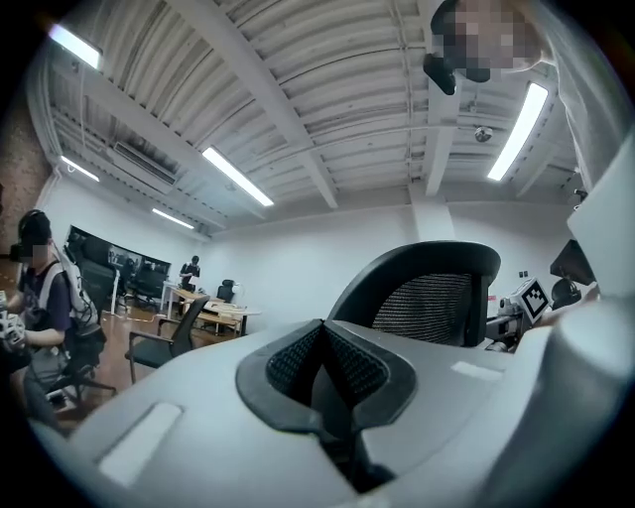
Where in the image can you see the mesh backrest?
[438,298]

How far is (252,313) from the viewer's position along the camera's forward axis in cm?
191.8

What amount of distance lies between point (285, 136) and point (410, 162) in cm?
163.7

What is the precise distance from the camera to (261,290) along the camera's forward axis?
2.78m

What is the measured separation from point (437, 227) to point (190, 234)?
5.50 metres

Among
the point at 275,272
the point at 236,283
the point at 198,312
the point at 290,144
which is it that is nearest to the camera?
the point at 198,312

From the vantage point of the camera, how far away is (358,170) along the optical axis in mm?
2051

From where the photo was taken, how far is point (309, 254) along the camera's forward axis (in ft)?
8.58

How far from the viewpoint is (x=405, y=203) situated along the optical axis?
2.11 metres

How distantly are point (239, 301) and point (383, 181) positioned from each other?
11.892ft

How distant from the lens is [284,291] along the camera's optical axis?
8.480 ft

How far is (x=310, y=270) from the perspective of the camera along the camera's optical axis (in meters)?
2.52

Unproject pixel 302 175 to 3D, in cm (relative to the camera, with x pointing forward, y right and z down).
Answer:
(225.5, -28.1, -120.9)

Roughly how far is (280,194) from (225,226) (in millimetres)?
2148

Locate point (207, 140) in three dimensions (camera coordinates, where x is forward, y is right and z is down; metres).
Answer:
(1.510, -1.556, -1.530)

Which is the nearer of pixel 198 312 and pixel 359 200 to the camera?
pixel 198 312

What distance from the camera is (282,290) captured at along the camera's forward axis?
102.59 inches

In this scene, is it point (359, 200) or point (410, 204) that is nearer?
point (410, 204)
